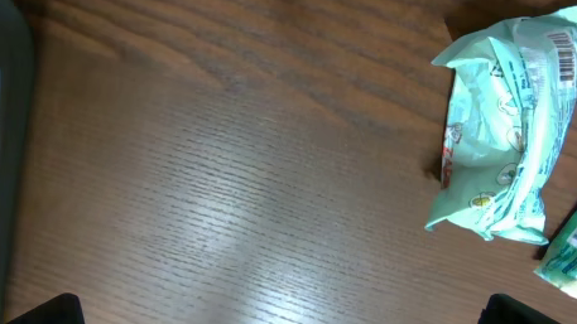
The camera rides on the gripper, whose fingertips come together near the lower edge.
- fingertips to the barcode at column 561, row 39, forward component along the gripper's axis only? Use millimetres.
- 128 millimetres.
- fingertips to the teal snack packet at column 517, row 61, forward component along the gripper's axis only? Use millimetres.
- 115 millimetres.
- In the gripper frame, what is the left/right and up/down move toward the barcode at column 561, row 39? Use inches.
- Right 5.2 inches; up 1.8 inches.
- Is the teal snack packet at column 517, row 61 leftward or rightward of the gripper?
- Right.
